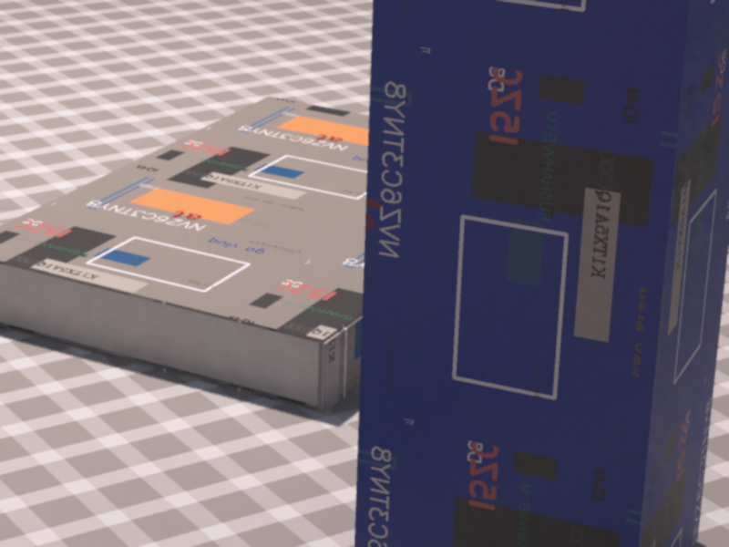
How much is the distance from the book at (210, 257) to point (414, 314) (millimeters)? approx. 188mm
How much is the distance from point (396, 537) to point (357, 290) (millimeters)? approx. 147mm
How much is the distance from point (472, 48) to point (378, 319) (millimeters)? approx. 70mm
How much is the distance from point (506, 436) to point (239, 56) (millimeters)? approx. 501mm
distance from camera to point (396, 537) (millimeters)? approx. 491mm
